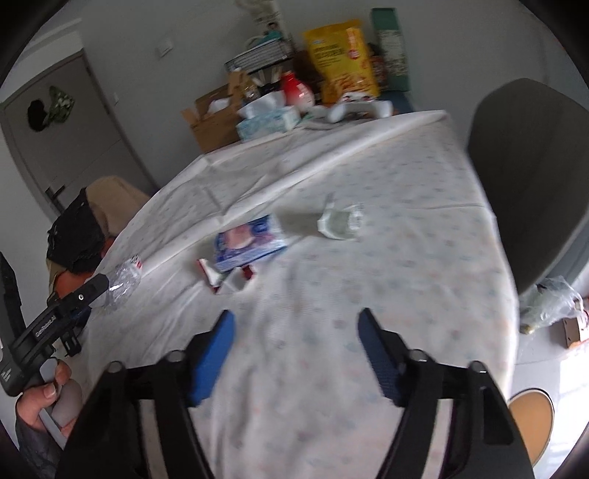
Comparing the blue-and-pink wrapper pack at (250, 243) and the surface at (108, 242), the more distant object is the surface at (108, 242).
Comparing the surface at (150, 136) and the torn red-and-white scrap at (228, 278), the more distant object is the surface at (150, 136).
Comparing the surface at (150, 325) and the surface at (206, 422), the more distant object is the surface at (150, 325).
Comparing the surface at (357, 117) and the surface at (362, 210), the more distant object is the surface at (357, 117).
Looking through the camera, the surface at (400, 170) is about 0.266 m away.
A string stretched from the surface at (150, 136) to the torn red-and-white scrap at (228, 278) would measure 1.627 m.
